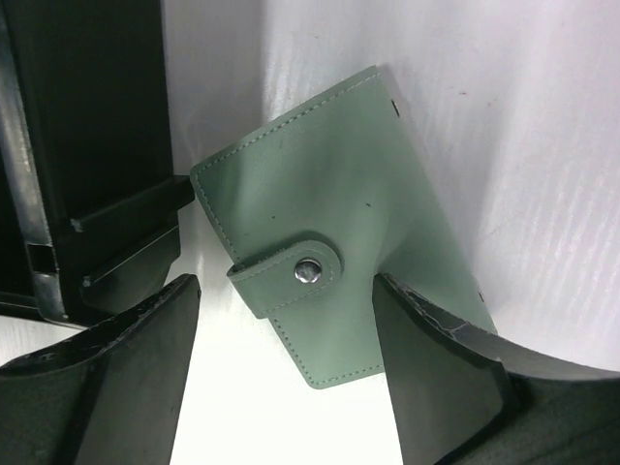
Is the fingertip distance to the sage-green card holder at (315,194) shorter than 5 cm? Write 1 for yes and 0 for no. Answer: 1
